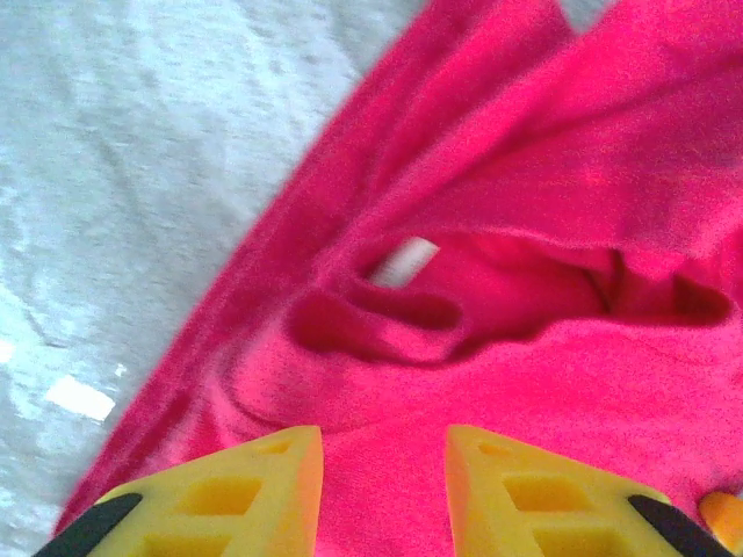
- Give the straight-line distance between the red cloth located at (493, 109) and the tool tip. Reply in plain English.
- Estimated at 108 millimeters.
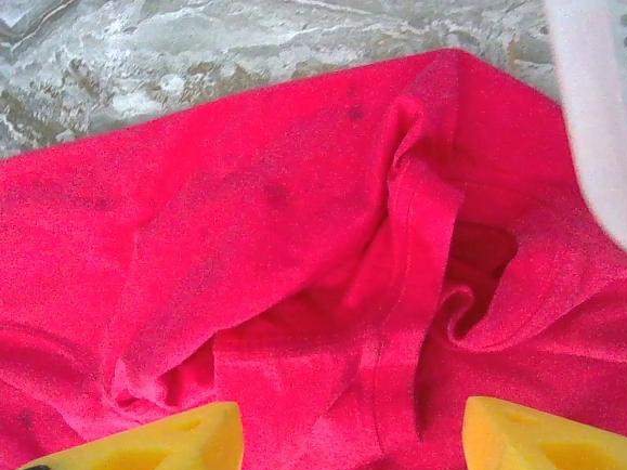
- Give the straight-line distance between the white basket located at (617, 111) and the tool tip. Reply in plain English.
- Estimated at 101 millimeters.
